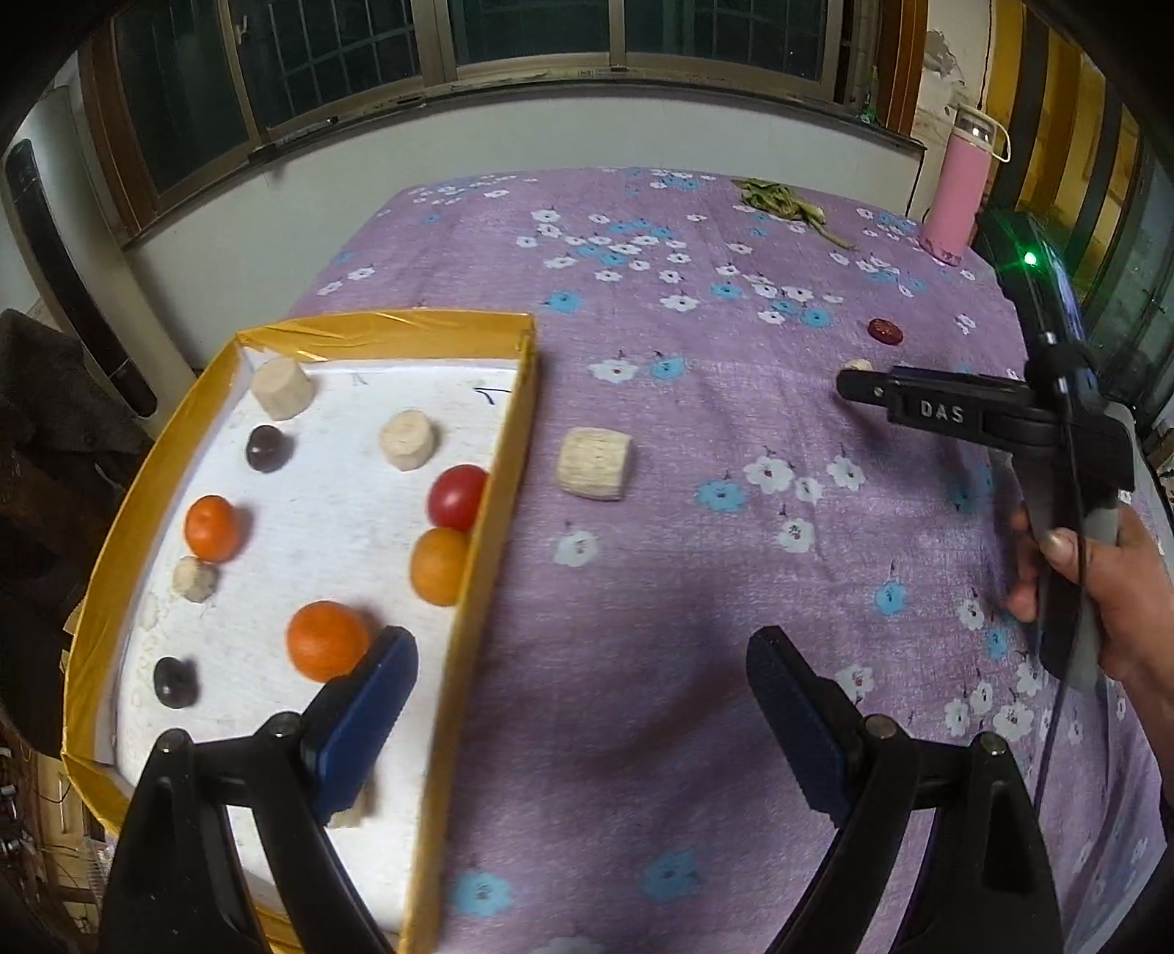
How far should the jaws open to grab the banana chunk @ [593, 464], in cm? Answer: 3.1 cm
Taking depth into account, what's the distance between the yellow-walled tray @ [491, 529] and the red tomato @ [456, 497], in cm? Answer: 2.4 cm
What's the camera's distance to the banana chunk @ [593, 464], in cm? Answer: 19.1 cm
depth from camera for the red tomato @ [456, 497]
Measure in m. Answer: 0.181 m
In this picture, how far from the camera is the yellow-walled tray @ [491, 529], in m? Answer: 0.170 m
